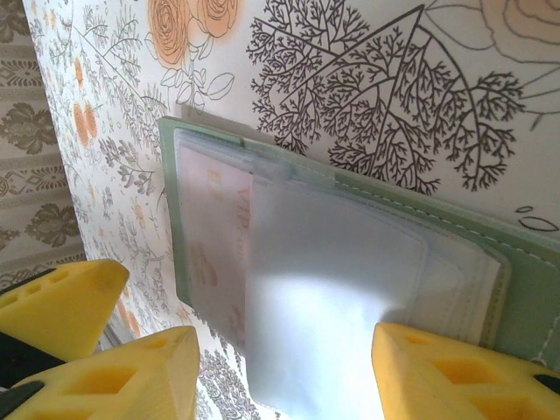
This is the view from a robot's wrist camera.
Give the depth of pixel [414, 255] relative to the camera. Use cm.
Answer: 8.5
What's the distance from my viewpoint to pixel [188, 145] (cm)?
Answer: 14.2
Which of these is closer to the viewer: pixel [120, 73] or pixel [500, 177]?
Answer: pixel [500, 177]
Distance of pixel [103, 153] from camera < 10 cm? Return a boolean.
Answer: false
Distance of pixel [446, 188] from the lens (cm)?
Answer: 7.6
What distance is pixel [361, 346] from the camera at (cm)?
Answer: 10.2
